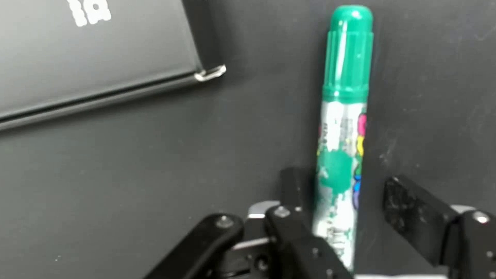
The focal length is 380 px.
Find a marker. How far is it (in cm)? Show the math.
Position in the image: (343, 134)
Opposite edges: (319, 135), (363, 139)
Apparent size = √((363 − 319)² + (139 − 135)²) = 44 px
Real size ≈ 1.7 cm
Distance = focal length × real size ÷ apparent size = 380 × 1.7 ÷ 44 = 14.7 cm
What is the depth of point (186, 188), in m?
0.17
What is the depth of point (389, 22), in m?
0.14
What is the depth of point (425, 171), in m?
0.16
